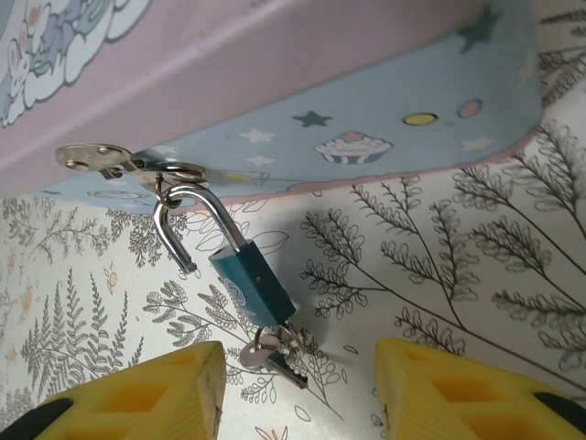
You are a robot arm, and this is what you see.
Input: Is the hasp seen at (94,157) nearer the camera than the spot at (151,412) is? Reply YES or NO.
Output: NO.
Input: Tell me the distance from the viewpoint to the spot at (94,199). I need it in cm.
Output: 13.5
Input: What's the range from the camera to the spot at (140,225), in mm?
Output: 185
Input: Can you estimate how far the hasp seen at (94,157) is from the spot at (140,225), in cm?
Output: 11.0
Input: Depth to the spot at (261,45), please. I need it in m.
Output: 0.046
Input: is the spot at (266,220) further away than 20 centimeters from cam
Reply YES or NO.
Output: NO.
